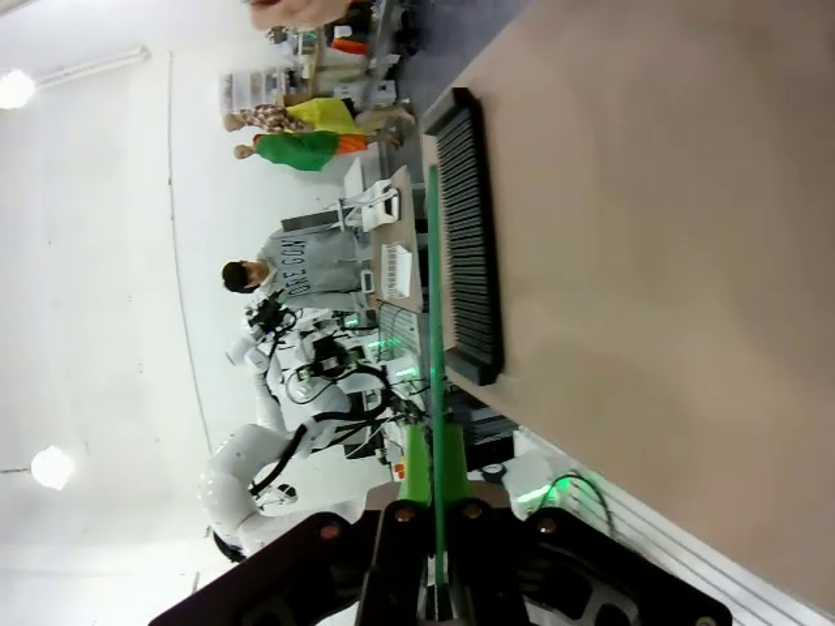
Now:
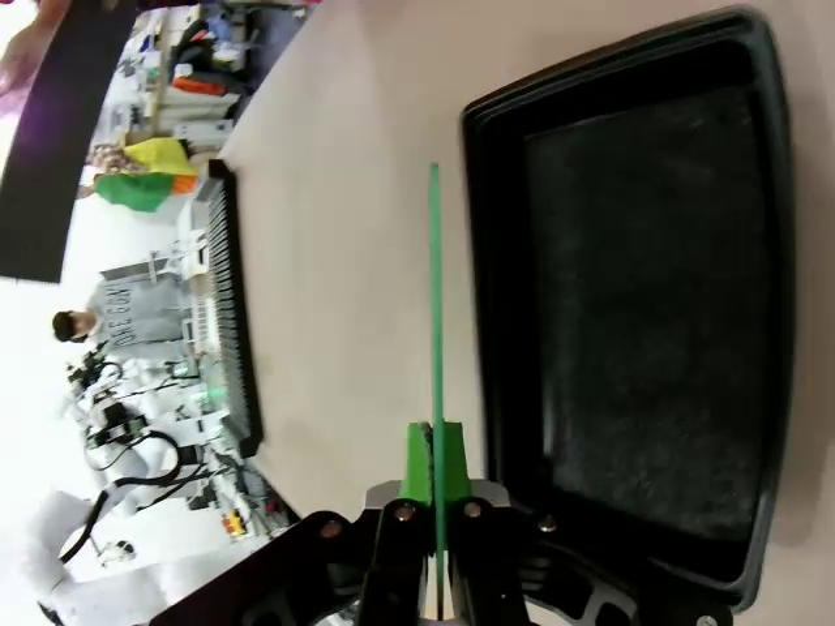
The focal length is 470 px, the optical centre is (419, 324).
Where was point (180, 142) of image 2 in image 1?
[344, 102]
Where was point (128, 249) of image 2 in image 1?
[293, 207]
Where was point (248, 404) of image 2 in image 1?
[490, 332]
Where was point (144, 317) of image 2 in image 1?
[319, 268]
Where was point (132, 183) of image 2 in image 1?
[295, 142]
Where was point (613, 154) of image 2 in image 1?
out of view
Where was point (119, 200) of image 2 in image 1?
[282, 159]
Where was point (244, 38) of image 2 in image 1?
[399, 1]
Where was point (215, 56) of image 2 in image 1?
[374, 17]
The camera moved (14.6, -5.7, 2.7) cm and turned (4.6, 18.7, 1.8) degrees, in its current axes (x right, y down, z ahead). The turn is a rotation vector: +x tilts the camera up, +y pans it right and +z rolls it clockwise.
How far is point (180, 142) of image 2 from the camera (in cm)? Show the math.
Same point in image 1: (344, 102)
Lens distortion: too large to triangulate
Depth by eye ≈ 394.4 cm
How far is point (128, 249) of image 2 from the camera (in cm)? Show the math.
Same point in image 1: (293, 207)
Lens distortion: too large to triangulate
Depth by eye ≈ 454.0 cm
